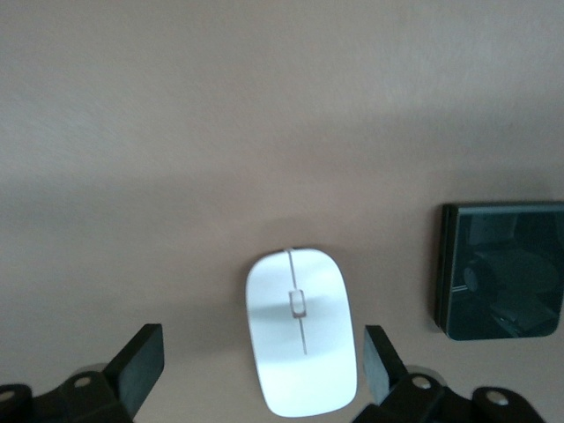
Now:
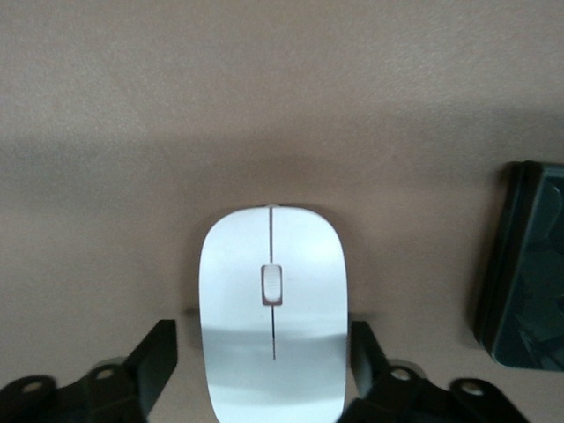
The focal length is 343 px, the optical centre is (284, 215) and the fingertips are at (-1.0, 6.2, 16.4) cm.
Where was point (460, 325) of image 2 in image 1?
[424, 317]
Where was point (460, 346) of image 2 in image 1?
[427, 332]
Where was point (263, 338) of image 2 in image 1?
[296, 340]
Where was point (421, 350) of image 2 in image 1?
[401, 338]
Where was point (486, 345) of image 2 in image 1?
[443, 329]
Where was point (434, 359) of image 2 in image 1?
[410, 344]
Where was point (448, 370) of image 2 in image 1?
[421, 350]
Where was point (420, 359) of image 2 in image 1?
[402, 345]
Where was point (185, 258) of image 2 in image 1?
[230, 287]
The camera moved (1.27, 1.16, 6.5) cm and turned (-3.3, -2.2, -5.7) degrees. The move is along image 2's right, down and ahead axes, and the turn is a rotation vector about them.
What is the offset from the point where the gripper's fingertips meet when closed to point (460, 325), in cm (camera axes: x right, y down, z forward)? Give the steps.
Match in image 1: (424, 317)
Lens distortion: small
Without the rotation = (424, 317) rotated by (3.3, 2.2, 5.7) degrees = (427, 311)
Parallax in x = 427 - 460 = -33 px
Pixels from centre = 427 - 284 = 143 px
Depth = (focal length × move right - pixels from centre × move ahead) / parallax = (343 × 1.27 - 143 × 6.5) / (-33) = (435.61 - 929.5) / (-33) = -493.89 / (-33) = 15.0 cm
Right of the camera = (x - centre x) × depth / focal length = (460 - 284) × 15.0 / 343 = 7.7 cm
Down from the camera = (y - centre y) × depth / focal length = (325 - 215) × 15.0 / 343 = 4.8 cm
From the fingertips = (right, down, depth) - fingertips = (7.7, 4.8, 15.0) - (-1.0, 6.2, 16.4) = (8.7, -1.4, -1.4) cm
Would the fingertips close on that exact spot? no
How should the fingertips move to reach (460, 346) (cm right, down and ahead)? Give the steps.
Match in image 1: (427, 332)
Lens distortion: small
Without the rotation = (427, 332) rotated by (3.3, 2.2, 5.7) degrees = (428, 326)
Parallax in x = 428 - 460 = -32 px
Pixels from centre = 428 - 284 = 144 px
Depth = (focal length × move right - pixels from centre × move ahead) / parallax = (343 × 1.27 - 144 × 6.5) / (-32) = (435.61 - 936) / (-32) = -500.39 / (-32) = 15.6 cm
Right of the camera ≈ 8.1 cm
Down from the camera ≈ 6.1 cm
From the fingertips = (right, down, depth) - fingertips = (8.1, 6.1, 15.6) - (-1.0, 6.2, 16.4) = (9.1, -0.1, -0.8) cm
Would the fingertips close on that exact spot? no
